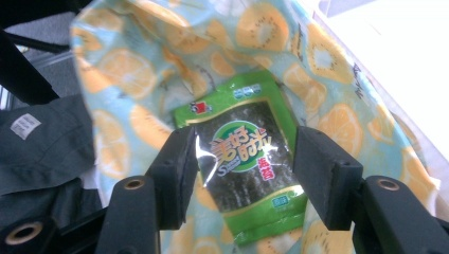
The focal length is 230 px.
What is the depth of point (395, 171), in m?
0.114
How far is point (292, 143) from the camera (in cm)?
20.2
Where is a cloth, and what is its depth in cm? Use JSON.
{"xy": [159, 50], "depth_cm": 19.8}
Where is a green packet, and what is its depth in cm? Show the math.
Pixel: (240, 116)
Opposite edges: (218, 86), (285, 230)
Span in pixels = √((285 - 218)² + (230 - 86)²) = 159 px
Physical span ≈ 14.4 cm
Depth = focal length × physical span / span in pixels = 230 × 14.4 / 159 = 20.8 cm
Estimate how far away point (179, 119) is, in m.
0.223
